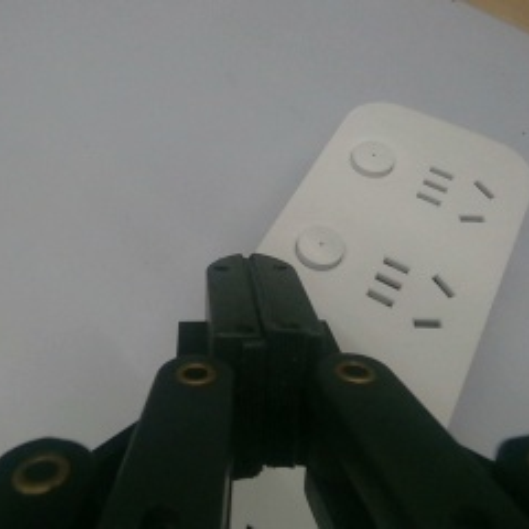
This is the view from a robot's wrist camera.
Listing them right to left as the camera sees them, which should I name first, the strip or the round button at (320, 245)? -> the strip
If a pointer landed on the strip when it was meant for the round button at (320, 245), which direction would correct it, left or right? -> left
